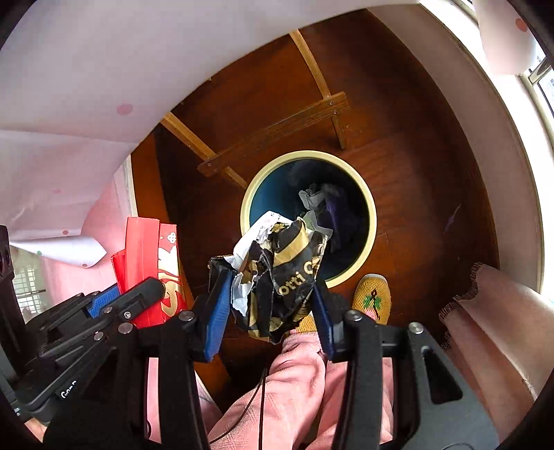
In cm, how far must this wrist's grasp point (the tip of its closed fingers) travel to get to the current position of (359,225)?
35.9

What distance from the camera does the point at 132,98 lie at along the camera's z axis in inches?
4.05

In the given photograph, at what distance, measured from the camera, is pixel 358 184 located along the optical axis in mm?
345

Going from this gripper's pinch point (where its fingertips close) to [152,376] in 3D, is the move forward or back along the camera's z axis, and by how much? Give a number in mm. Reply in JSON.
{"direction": "forward", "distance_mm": 112}

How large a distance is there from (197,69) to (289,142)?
1.948ft

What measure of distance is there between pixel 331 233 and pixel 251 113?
55.7 cm

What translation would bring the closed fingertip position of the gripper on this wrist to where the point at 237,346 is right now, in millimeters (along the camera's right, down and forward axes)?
(-144, 506, 651)

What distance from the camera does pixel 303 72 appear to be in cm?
65.7

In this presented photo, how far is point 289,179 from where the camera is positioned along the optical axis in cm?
47.7

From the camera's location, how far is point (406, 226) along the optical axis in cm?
53.5

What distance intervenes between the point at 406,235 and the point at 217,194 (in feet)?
2.23

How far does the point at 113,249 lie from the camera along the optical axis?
0.41m

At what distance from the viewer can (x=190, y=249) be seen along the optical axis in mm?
860

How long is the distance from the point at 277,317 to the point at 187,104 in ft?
3.54

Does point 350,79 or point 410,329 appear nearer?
point 410,329

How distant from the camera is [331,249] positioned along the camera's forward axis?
502 mm

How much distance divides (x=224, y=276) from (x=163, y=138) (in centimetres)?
104.4

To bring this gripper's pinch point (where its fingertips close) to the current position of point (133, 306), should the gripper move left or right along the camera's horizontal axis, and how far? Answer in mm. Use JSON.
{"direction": "left", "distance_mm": 87}

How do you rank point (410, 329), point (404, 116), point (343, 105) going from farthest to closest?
point (404, 116) → point (343, 105) → point (410, 329)

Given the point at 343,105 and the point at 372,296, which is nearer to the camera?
the point at 343,105

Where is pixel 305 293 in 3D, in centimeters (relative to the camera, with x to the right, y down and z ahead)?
(1.6, 3.5, 9.5)

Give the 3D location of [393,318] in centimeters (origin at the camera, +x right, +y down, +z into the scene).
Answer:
(39.4, 32.0, 54.6)

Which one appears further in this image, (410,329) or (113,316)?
(113,316)

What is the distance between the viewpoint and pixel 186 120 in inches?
34.89

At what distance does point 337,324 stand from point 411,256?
60.9cm

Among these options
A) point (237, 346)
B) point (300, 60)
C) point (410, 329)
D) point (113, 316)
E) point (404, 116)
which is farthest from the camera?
point (237, 346)

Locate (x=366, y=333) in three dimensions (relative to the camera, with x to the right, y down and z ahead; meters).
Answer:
(0.033, 0.040, 0.061)
